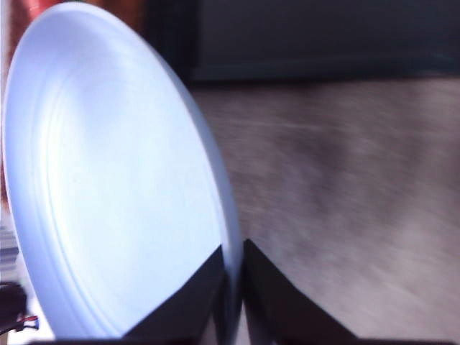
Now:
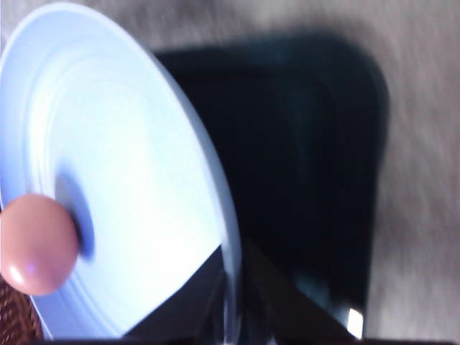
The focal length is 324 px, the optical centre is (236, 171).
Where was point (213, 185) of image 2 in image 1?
moved
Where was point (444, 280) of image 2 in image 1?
out of view
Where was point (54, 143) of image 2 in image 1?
out of view
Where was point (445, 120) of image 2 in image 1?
out of view
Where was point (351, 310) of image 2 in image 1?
out of view
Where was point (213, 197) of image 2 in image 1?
moved
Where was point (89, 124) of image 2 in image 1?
out of view
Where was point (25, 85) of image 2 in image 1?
out of view
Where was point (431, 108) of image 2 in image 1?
out of view
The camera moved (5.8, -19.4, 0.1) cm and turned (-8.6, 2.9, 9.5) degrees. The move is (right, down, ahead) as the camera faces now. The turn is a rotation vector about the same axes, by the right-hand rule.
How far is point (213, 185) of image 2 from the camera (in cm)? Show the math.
In image 1: it moved, so can't triangulate
Depth by eye ≈ 9.1 cm
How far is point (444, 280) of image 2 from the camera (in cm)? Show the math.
In image 1: out of view, so can't triangulate
Depth by eye ≈ 9.2 cm
